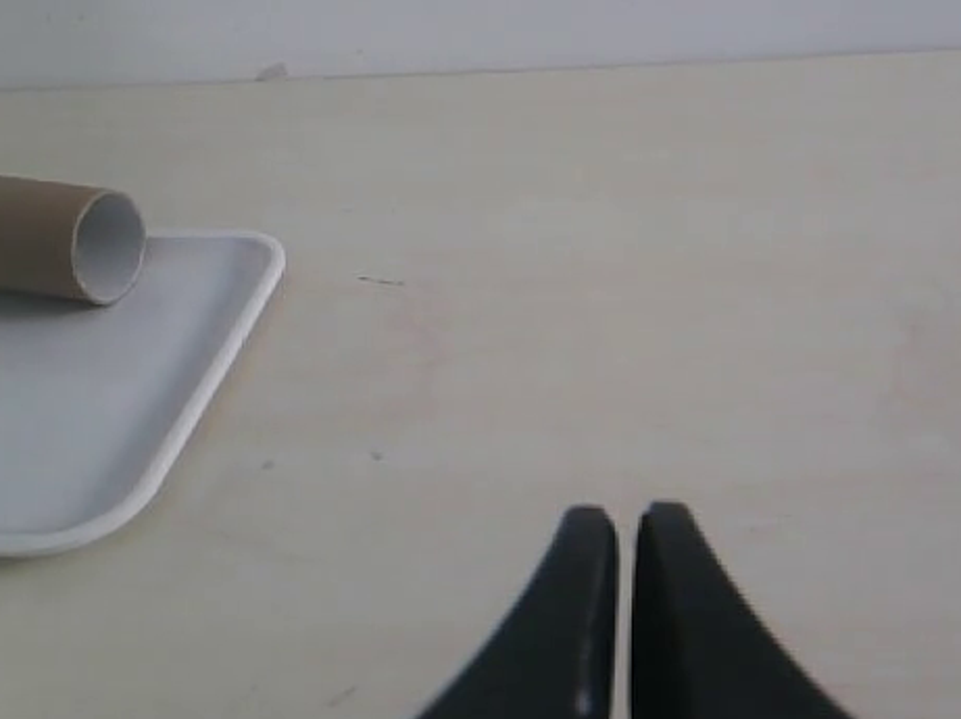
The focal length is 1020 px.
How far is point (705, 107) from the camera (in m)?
0.627
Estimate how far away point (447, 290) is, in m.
0.472
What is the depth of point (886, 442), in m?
0.379
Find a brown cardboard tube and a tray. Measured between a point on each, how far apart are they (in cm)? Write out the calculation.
Brown cardboard tube: at (46, 238), depth ~ 44.1 cm
Tray: at (88, 399), depth ~ 41.3 cm
Difference across the image ~ 7.3 cm
Depth difference = 44.1 - 41.3 = 2.8 cm
Distance = sqrt(difference across the image**2 + depth difference**2) = sqrt(7.3**2 + 2.8**2) = 7.8 cm
